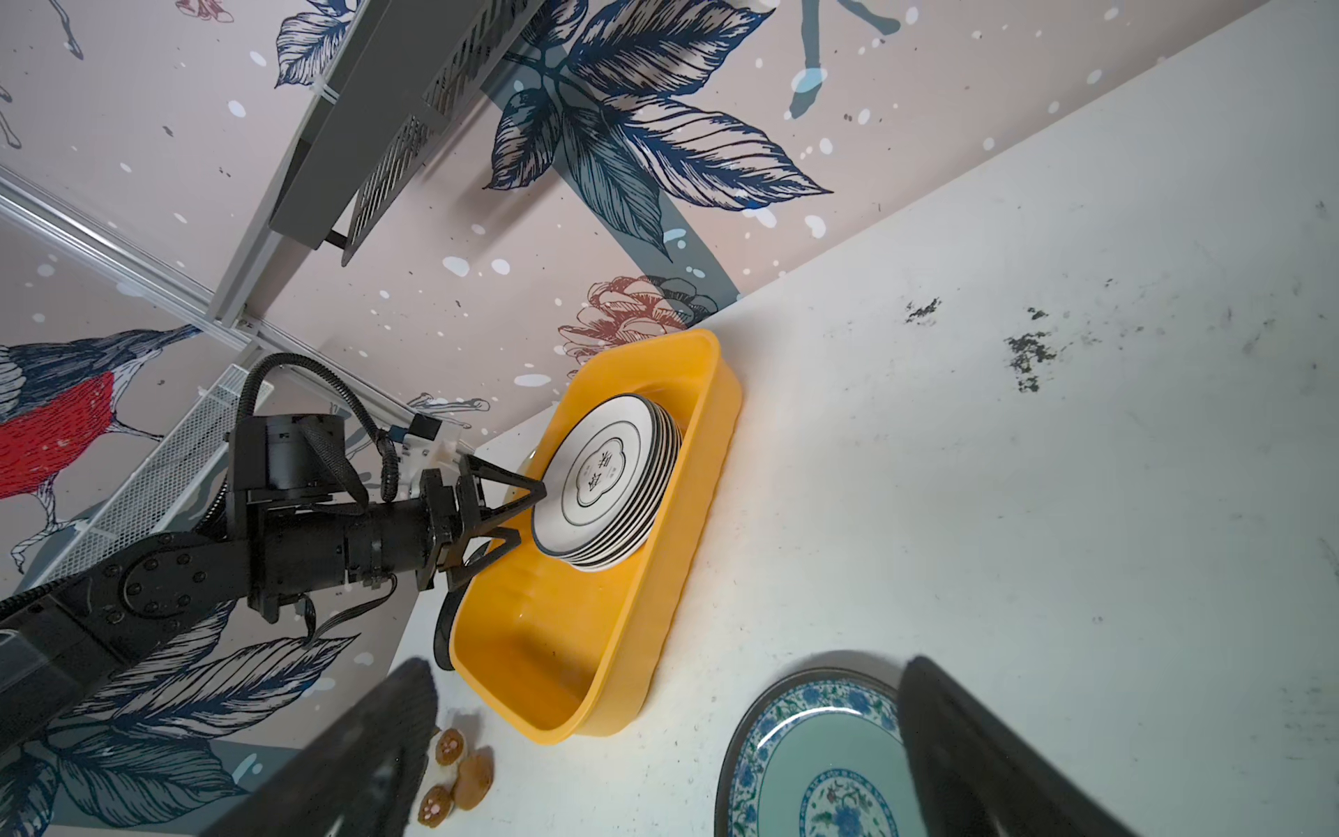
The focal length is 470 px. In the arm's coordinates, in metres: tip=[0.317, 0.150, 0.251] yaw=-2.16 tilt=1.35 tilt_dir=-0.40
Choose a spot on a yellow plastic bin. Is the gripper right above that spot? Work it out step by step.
Yellow plastic bin: at (560, 635)
Going straight down, the gripper lands at: (984, 823)
Offset right in the picture ~ -0.322 m
Offset up in the picture ~ 0.166 m
Picture right, in the arm's axes = (cos(yaw), sin(yaw)) = (cos(-2.16), sin(-2.16)) = (-0.556, -0.831)
Picture up, in the arm's axes = (-sin(yaw), cos(yaw)) = (0.831, -0.556)
Move = offset right * picture right + offset up * picture up = -0.322 * (-0.556, -0.831) + 0.166 * (0.831, -0.556) = (0.317, 0.175) m
New position = tip + move = (0.317, 0.150) + (0.317, 0.175) = (0.634, 0.325) m
Length of the move = sqrt(0.317**2 + 0.175**2) = 0.362 m
Lined up (within 0.02 m)? 0.362 >= 0.02, so no
